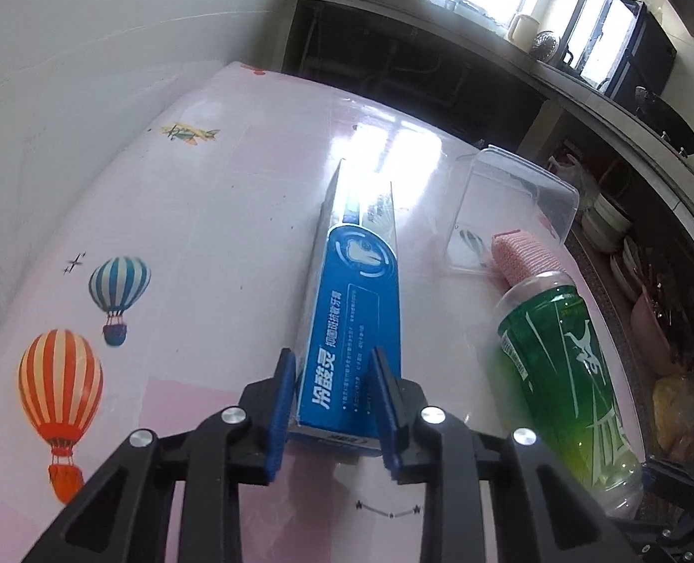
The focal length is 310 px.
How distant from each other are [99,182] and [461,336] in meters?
0.32

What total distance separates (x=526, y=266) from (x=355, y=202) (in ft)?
0.49

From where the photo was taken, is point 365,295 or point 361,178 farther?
point 361,178

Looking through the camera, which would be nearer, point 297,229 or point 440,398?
point 440,398

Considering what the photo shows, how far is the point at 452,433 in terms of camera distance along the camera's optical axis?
0.229ft

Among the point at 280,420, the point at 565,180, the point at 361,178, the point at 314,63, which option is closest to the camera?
the point at 280,420

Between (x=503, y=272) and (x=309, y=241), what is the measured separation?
17.3cm

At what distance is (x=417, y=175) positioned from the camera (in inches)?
13.43

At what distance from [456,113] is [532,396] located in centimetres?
146.0

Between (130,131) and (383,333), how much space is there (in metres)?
0.34

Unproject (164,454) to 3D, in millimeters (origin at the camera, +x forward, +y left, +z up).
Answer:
(62, 48, -46)

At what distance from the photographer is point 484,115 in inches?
48.20

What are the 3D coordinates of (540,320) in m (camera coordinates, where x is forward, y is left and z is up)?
(0.164, -0.122, -0.024)

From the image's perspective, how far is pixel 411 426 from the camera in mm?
77

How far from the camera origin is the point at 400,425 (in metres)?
0.08

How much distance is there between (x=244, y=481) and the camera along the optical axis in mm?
63

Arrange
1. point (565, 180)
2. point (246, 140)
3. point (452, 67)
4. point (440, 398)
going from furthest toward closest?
point (452, 67) → point (565, 180) → point (246, 140) → point (440, 398)

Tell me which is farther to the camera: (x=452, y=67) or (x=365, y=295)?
(x=452, y=67)

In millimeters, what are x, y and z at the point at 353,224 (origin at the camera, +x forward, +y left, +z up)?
(177, -4, 33)

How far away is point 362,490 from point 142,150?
0.33 metres

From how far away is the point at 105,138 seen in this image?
211 mm

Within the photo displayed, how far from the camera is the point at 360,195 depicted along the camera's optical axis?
0.20 metres

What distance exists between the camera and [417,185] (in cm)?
32.4
